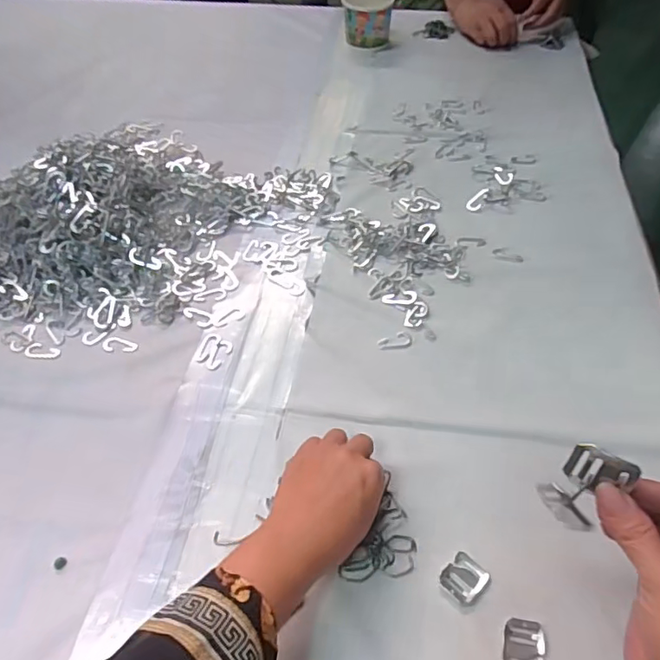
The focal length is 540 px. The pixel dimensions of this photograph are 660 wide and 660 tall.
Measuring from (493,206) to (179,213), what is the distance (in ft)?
1.340

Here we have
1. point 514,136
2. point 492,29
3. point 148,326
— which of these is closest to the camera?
point 148,326

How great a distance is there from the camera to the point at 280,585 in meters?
0.326

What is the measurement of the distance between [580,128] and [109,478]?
804mm

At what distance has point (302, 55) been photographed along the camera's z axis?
1.059m

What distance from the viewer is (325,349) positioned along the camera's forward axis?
57.4 cm

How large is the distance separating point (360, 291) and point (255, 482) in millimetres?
251

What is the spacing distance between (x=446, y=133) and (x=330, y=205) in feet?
0.801

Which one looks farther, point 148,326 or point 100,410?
point 148,326

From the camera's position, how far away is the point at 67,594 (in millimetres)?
424

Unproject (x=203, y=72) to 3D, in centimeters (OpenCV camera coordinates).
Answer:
(-24.1, -49.0, 104.9)

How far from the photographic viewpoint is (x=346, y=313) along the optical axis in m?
0.605

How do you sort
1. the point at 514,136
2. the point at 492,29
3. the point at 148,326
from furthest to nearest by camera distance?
the point at 492,29 → the point at 514,136 → the point at 148,326

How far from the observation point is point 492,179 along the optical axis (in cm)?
75.3

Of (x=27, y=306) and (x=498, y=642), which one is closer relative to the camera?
(x=498, y=642)

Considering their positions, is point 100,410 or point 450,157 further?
point 450,157

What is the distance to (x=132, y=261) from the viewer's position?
2.106ft

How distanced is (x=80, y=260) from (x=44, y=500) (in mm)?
278

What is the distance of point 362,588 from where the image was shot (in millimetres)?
421

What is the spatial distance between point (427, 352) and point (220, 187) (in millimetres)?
367

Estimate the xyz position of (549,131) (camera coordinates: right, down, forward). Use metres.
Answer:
(0.334, -0.302, 0.828)

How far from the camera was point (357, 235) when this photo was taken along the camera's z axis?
68.1 centimetres

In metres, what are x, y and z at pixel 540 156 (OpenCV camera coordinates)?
(0.304, -0.251, 0.786)
